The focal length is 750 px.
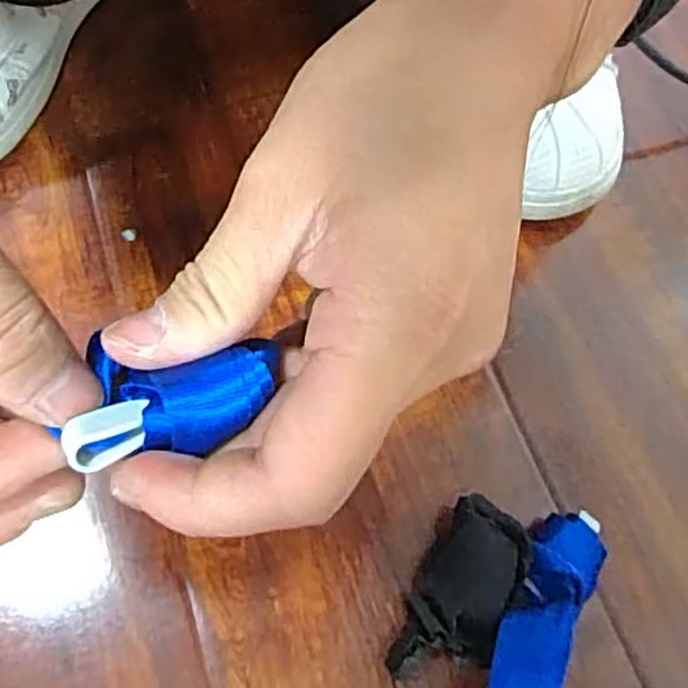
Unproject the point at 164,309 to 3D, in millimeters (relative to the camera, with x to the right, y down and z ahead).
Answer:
(-37, -8, 152)

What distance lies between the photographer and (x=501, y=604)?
29.0 cm

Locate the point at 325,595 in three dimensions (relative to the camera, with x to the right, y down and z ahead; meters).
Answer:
(-0.009, 0.092, 0.309)

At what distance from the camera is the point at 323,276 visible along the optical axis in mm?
140

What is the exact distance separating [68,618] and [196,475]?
0.627 feet

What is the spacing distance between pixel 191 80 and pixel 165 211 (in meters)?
0.081

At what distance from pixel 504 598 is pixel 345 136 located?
0.205m

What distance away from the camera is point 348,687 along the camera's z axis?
0.986ft

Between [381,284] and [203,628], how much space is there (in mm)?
213

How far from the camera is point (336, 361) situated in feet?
0.435

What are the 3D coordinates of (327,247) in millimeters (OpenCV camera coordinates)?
(-4, -19, 139)

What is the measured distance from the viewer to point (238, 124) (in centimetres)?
36.8

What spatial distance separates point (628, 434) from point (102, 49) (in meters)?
0.320

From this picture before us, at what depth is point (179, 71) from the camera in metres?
0.378

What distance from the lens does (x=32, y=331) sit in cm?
14.6

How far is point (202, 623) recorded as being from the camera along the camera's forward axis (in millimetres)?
303

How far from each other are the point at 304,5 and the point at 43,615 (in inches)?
12.52

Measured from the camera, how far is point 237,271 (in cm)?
15.0
